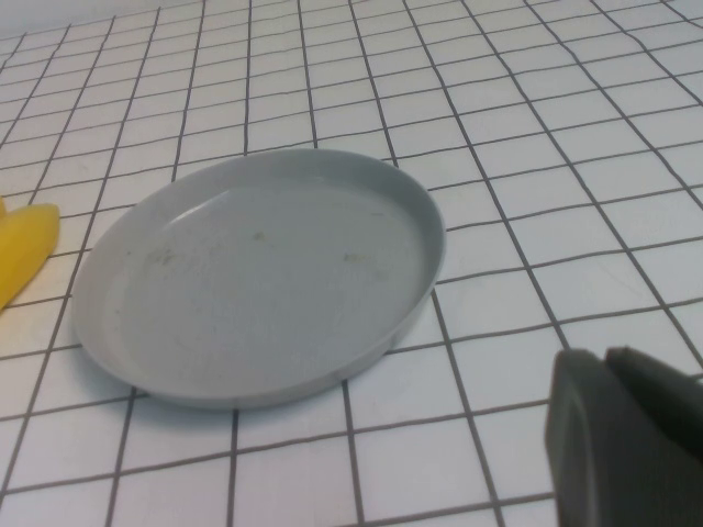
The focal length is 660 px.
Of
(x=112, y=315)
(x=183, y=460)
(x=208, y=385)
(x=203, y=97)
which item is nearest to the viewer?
(x=183, y=460)

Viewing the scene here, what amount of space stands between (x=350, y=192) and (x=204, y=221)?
0.293 ft

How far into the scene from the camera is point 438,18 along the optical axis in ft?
1.946

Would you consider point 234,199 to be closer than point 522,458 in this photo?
No

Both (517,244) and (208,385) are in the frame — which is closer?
(208,385)

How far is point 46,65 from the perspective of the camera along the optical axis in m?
0.638

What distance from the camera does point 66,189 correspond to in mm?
455

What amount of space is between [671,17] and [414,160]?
0.271 m

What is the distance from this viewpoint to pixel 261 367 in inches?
11.96

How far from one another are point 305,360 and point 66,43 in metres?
0.537

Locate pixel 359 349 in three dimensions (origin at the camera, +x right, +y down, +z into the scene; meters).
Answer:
(0.005, 0.033, 0.303)

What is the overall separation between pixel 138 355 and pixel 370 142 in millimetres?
214

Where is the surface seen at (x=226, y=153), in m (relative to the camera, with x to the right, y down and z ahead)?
(-0.085, -0.086, 0.462)

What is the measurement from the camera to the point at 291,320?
0.325 meters

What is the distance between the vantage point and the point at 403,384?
288 millimetres

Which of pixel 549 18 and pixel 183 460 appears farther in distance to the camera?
pixel 549 18

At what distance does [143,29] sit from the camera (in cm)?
67.8

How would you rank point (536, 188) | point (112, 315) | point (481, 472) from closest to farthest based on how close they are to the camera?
point (481, 472), point (112, 315), point (536, 188)

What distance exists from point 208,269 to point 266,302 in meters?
0.047

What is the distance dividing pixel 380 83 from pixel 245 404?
1.032 feet

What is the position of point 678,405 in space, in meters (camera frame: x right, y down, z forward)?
(0.045, 0.017, 0.092)

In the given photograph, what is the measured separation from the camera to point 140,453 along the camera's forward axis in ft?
0.920

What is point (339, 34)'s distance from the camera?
0.596 meters
